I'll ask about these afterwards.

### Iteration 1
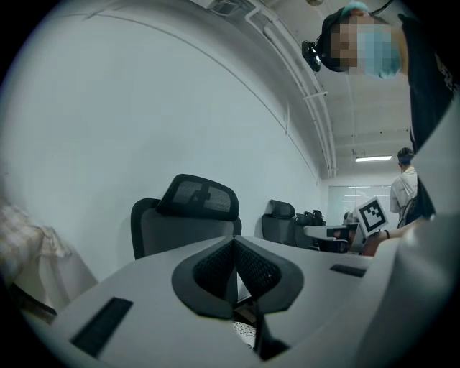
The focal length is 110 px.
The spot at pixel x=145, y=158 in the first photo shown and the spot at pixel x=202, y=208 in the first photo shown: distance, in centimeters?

33.8


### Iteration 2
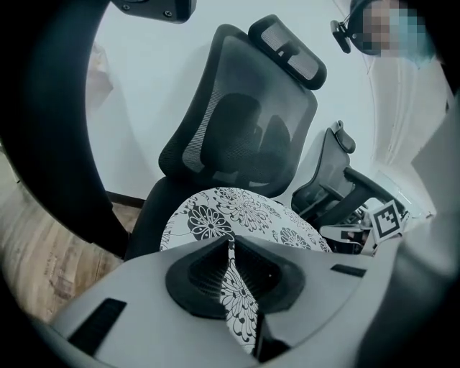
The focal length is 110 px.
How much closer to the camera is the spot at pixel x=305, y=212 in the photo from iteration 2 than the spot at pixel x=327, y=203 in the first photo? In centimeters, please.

266.1

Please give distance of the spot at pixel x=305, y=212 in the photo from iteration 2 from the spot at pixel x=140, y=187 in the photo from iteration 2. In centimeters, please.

91.2

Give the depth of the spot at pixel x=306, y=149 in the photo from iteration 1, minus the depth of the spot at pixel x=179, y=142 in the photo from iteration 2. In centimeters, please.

177.3

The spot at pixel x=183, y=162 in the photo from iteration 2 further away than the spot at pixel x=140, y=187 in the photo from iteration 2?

no

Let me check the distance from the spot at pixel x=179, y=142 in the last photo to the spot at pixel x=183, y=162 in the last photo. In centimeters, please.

5.5

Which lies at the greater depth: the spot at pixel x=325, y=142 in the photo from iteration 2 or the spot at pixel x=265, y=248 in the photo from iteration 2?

spot at pixel x=325, y=142 in the photo from iteration 2

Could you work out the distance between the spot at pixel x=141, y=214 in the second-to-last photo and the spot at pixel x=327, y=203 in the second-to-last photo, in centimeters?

492.0

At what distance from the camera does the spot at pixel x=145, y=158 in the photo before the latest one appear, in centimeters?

39.7

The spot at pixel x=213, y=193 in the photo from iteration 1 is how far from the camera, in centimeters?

48.9

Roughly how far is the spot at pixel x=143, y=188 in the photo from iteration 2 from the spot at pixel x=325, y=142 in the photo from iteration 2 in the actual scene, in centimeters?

114.2

